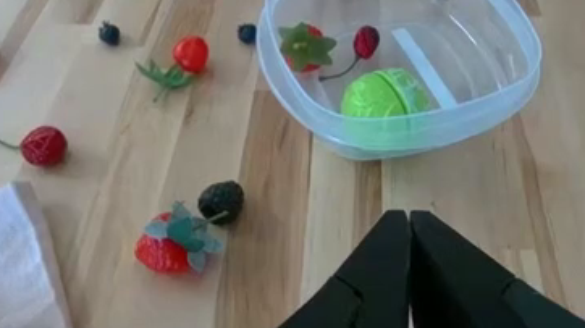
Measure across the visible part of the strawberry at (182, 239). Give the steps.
True size ~ 4.1 cm
Endpoints: (143, 231), (221, 248)
Size in the image = sqrt((221 - 143)**2 + (248 - 231)**2) = 80 px
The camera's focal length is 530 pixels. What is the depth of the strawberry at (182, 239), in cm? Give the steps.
Depth = focal length * true size / size in the image = 530 * 4.1 / 80 = 27.2 cm
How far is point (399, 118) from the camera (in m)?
0.285
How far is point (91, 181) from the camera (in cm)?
31.6
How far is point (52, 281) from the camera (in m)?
0.269
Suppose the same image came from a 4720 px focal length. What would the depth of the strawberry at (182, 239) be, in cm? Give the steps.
Depth = focal length * true size / size in the image = 4720 * 4.1 / 80 = 241.9 cm
